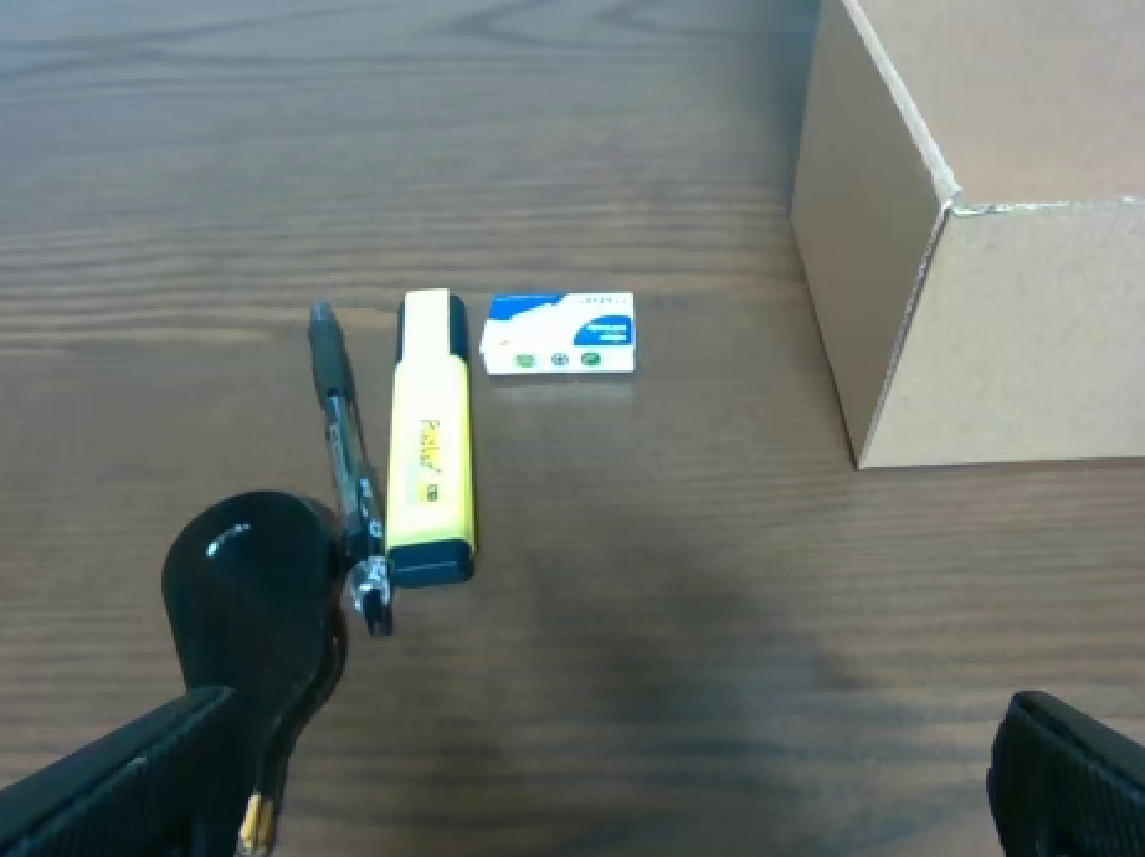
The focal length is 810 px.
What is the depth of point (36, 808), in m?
0.064
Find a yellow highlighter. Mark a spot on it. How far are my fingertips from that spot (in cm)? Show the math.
Where the fingertips would meet: at (608, 733), depth ≈ 9.5 cm
Yellow highlighter: at (428, 448), depth ≈ 24.9 cm
Ahead = object depth - fingertip depth = 24.9 - 9.5 = 15.4 cm
Right of the fingertips ≈ -5.7 cm
Down from the fingertips ≈ -3.4 cm
Total distance = √(ahead² + right² + down²) = √(15.4² + (-5.7)² + (-3.4)²) = 16.8 cm
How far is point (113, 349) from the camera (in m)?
0.303
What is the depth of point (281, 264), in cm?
33.1
